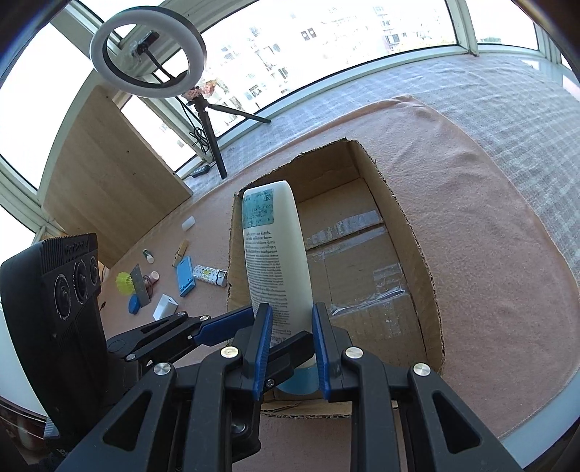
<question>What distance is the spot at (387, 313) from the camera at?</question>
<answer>around 7.3 in</answer>
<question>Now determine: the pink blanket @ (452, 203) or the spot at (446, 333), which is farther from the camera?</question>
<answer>the pink blanket @ (452, 203)</answer>
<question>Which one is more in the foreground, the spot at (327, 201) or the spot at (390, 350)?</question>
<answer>the spot at (390, 350)</answer>
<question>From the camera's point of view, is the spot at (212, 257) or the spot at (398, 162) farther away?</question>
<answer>the spot at (212, 257)</answer>
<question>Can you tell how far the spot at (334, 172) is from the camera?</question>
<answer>around 10.5 in</answer>
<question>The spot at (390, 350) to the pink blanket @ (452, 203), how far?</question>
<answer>around 6.8 in</answer>
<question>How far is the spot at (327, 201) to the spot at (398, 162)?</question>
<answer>around 4.5 in</answer>
